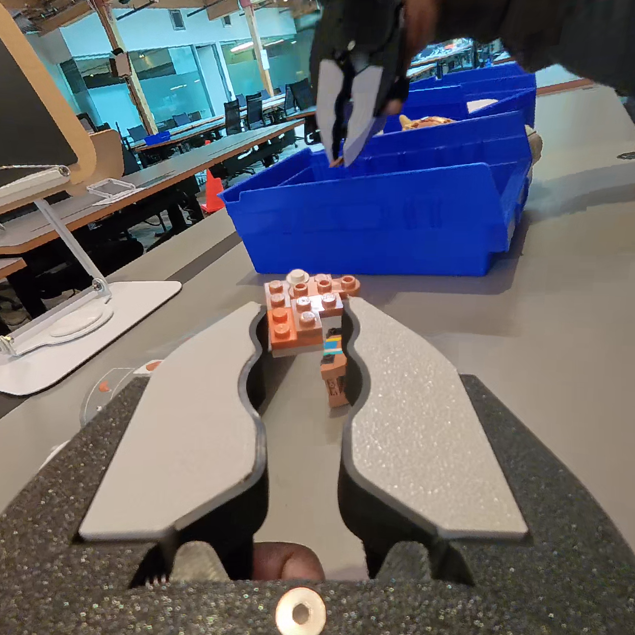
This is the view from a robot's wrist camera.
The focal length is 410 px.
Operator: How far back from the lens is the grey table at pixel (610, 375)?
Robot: 24.8 centimeters.
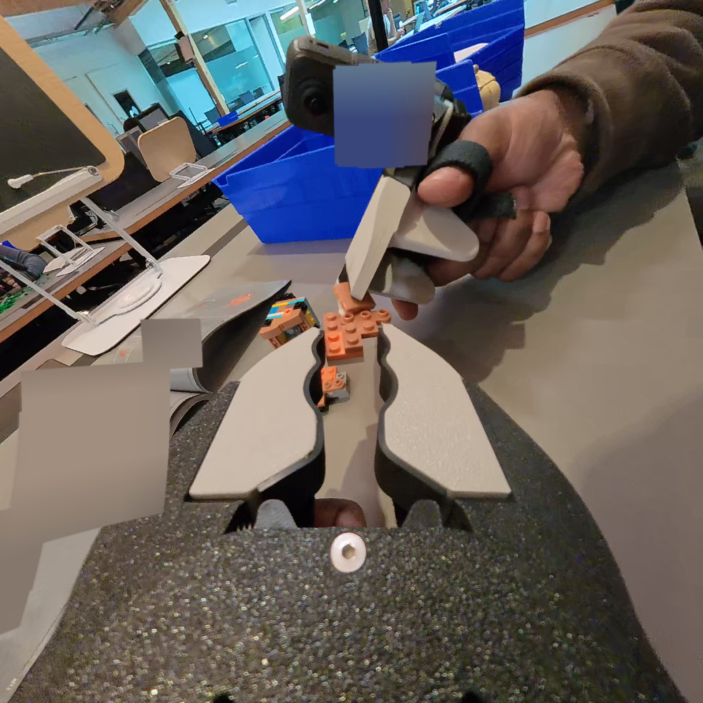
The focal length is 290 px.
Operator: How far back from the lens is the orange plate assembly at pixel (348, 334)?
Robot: 13.0 centimeters.
